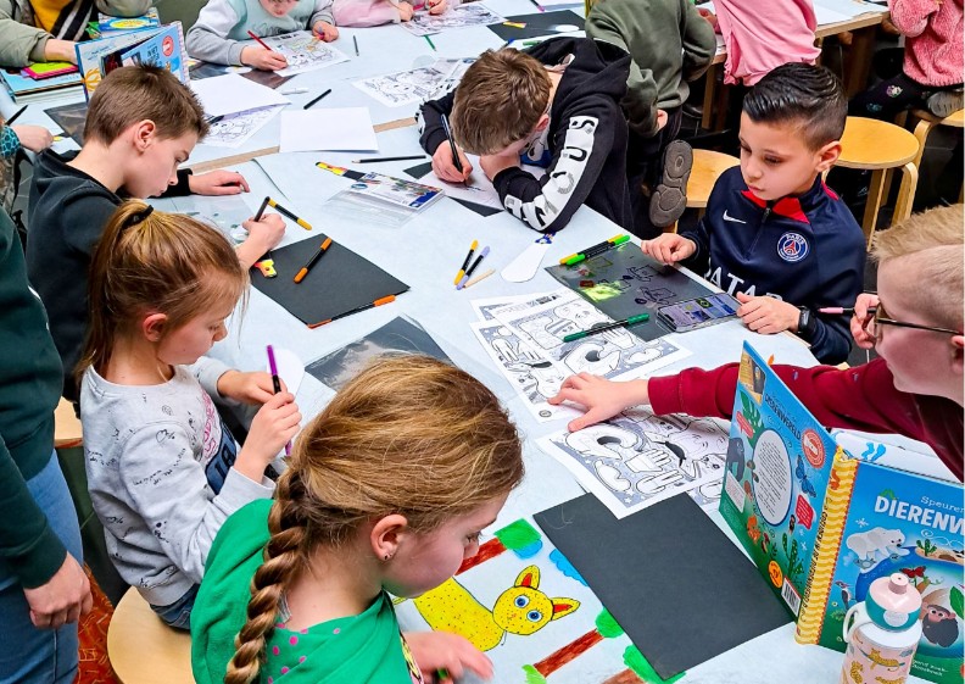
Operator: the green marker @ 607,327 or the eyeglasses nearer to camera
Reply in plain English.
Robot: Of the green marker @ 607,327 and the eyeglasses, the one in front from the camera's view is the eyeglasses.
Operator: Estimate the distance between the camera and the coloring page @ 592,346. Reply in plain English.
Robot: The coloring page @ 592,346 has a depth from the camera of 1.87 meters.
